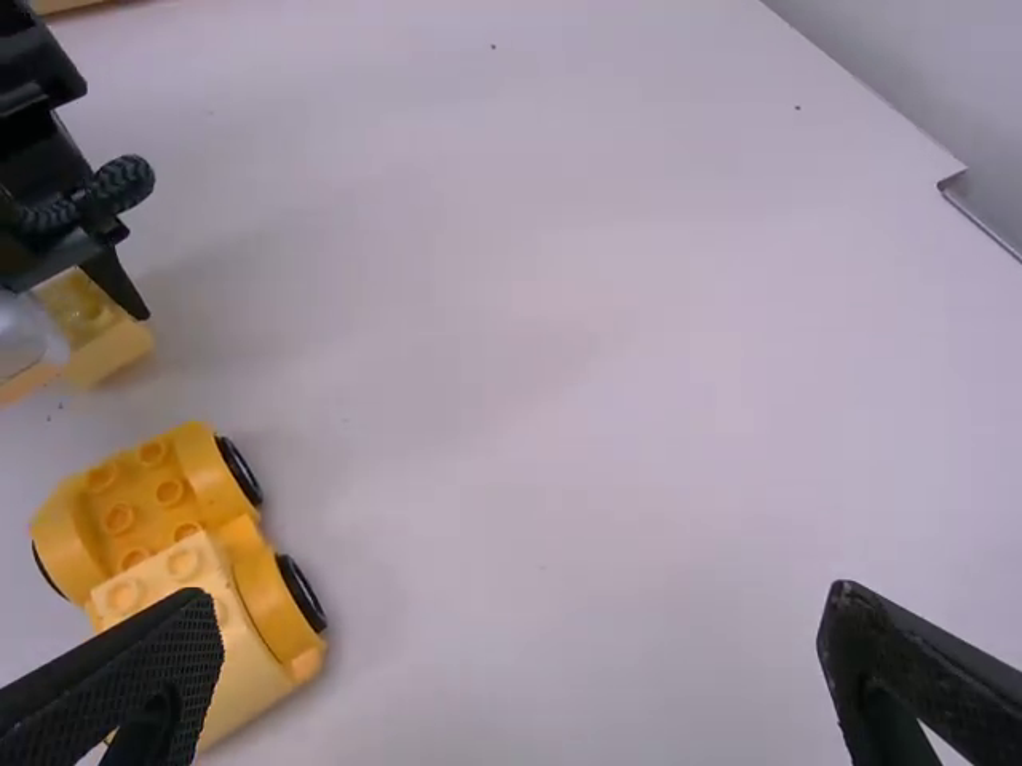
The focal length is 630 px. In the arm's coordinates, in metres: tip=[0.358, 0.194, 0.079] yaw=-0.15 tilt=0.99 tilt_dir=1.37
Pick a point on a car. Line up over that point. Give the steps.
Car: pixel (154, 519)
Where the gripper would land: (493, 693)
Offset right in the image ≈ -0.107 m
Offset up in the image ≈ 0.047 m
Image right, in the arm's axes = (cos(yaw), sin(yaw)) = (cos(-0.15), sin(-0.15)) = (0.989, -0.149)
Image up, in the arm's axes = (-sin(yaw), cos(yaw)) = (0.149, 0.989)
Move = offset right * image right + offset up * image up = -0.107 * (0.989, -0.149) + 0.047 * (0.149, 0.989) = (-0.099, 0.062) m
Goal = tip + move = (0.358, 0.194) + (-0.099, 0.062) = (0.259, 0.256) m
Length of the move = sqrt((-0.099)^2 + 0.062^2) = 0.117 m
Lined up before the move (within 0.02 m)? 0.117 >= 0.02, so no
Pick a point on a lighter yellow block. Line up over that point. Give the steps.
Lighter yellow block: pixel (253, 683)
Where the gripper would land: (493, 693)
Offset right in the image ≈ -0.067 m
Offset up in the image ≈ 0.000 m
Image right, in the arm's axes = (cos(yaw), sin(yaw)) = (cos(-0.15), sin(-0.15)) = (0.989, -0.149)
Image up, in the arm's axes = (-sin(yaw), cos(yaw)) = (0.149, 0.989)
Move = offset right * image right + offset up * image up = -0.067 * (0.989, -0.149) + 0.000 * (0.149, 0.989) = (-0.066, 0.010) m
Goal = tip + move = (0.358, 0.194) + (-0.066, 0.010) = (0.292, 0.204) m
Length of the move = sqrt((-0.066)^2 + 0.010^2) = 0.067 m
Lined up before the move (within 0.02 m)? 0.067 >= 0.02, so no
